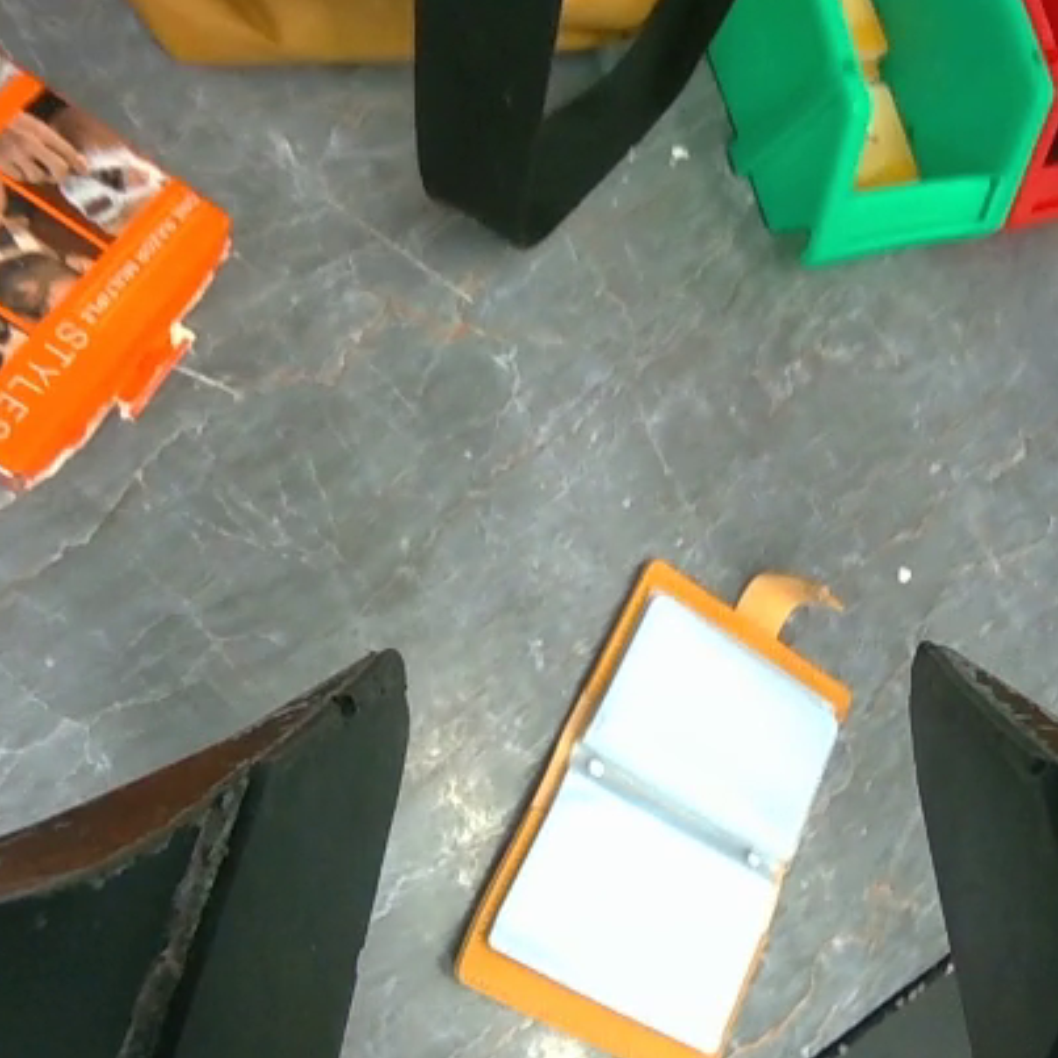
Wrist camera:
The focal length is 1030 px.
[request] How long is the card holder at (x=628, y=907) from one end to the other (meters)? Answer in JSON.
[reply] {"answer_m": 0.177}
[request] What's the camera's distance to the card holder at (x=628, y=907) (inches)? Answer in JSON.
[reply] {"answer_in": 13.7}
